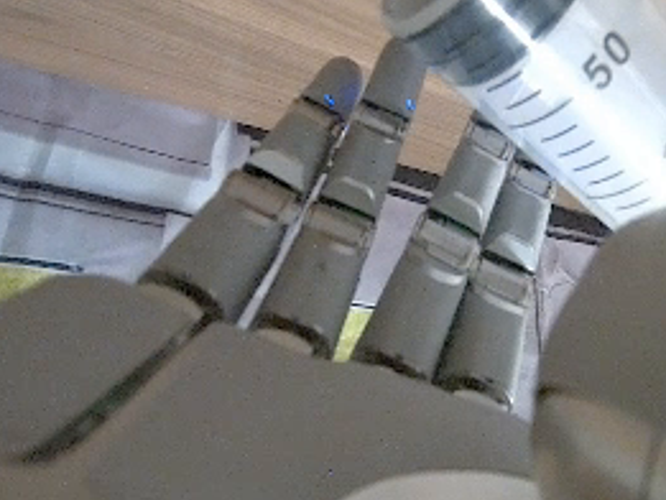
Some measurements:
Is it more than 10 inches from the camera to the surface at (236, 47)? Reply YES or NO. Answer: YES.
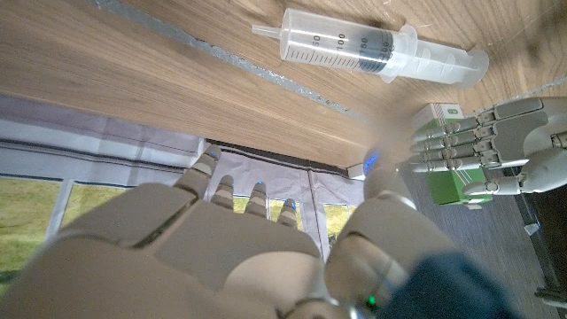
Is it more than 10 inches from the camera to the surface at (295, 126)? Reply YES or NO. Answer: YES.
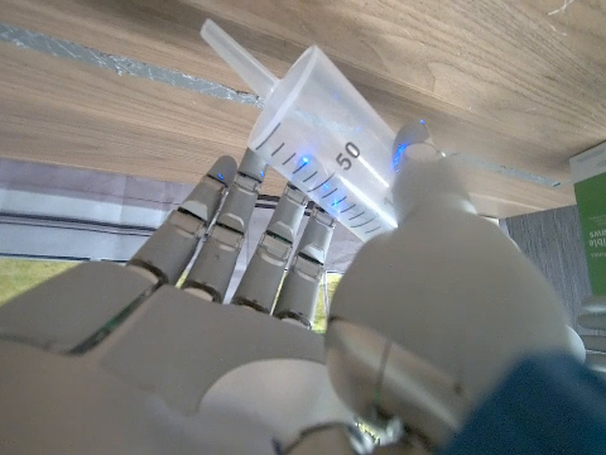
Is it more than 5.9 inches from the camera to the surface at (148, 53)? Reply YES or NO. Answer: YES.
